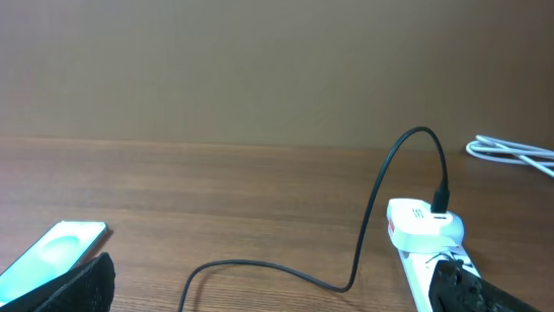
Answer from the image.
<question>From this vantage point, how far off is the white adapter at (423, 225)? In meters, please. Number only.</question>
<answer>0.336</answer>
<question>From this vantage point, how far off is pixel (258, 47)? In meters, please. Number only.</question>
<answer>0.575</answer>
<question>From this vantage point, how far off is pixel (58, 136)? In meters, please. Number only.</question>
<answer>0.675</answer>
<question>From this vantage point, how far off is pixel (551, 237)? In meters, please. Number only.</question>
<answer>0.408</answer>
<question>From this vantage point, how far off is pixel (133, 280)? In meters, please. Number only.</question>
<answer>0.336</answer>
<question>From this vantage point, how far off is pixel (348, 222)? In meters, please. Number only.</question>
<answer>0.428</answer>
